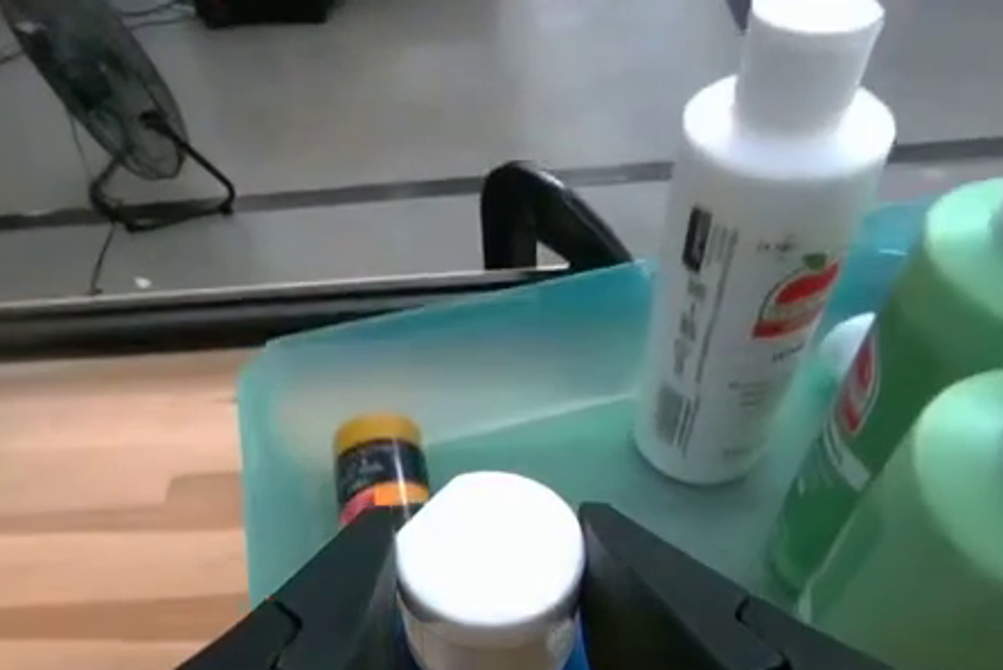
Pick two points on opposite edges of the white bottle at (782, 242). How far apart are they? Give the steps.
True size: about 4.8 cm
Opposite edges: (668, 202), (844, 264)
Size in the image = sqrt((844 - 668)^2 + (264 - 202)^2) = 187 px
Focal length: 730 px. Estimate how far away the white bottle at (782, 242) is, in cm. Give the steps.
Depth = focal length * true size / size in the image = 730 * 4.8 / 187 = 18.7 cm
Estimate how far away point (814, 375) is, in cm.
29.4
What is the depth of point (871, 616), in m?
0.134
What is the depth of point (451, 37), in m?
2.325
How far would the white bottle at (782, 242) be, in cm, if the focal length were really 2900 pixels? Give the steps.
Depth = focal length * true size / size in the image = 2900 * 4.8 / 187 = 74.4 cm
